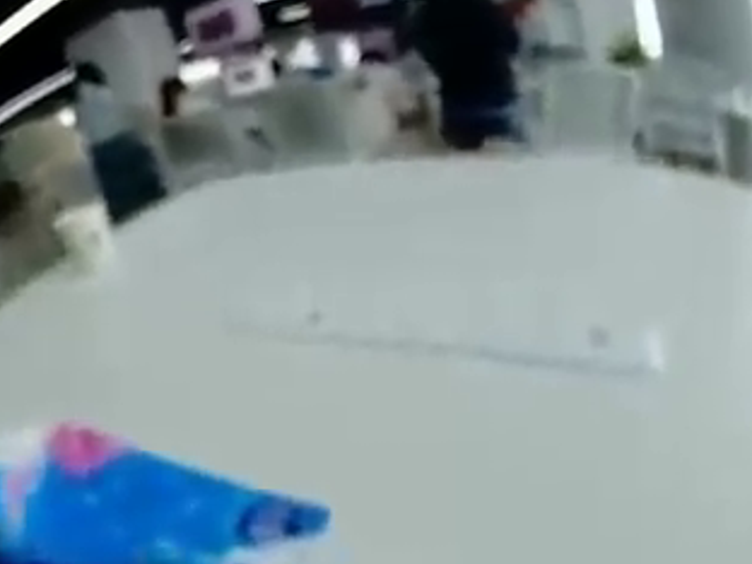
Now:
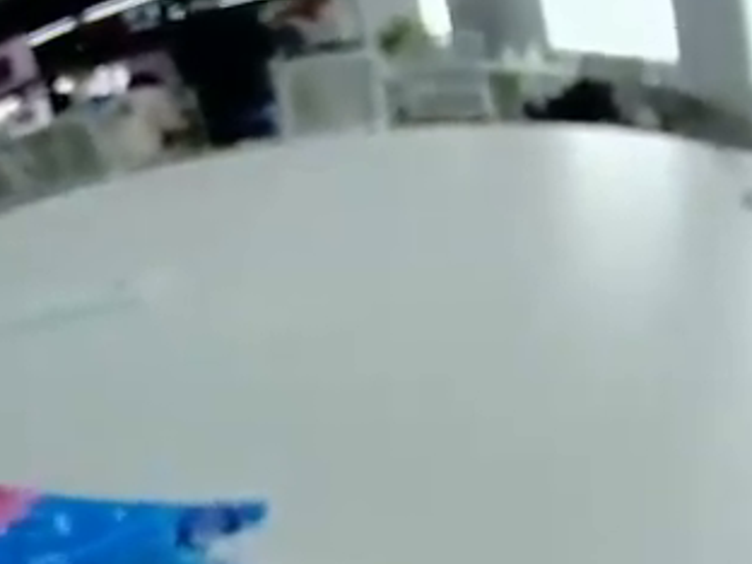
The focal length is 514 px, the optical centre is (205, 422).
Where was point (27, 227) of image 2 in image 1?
[330, 195]
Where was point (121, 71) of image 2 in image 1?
[350, 43]
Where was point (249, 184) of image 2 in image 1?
[624, 215]
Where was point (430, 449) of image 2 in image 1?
out of view
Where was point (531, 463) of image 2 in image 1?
out of view
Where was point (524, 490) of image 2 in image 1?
out of view
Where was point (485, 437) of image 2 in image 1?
out of view
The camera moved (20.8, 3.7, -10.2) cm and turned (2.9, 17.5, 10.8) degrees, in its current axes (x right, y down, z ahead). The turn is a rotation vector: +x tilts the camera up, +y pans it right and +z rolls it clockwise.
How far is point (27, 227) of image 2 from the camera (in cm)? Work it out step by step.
Same point in image 1: (330, 195)
Lens distortion: too large to triangulate
Depth ≈ 78.0 cm
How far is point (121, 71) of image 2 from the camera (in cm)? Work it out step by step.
Same point in image 1: (350, 43)
Lens distortion: too large to triangulate
Depth ≈ 264.8 cm
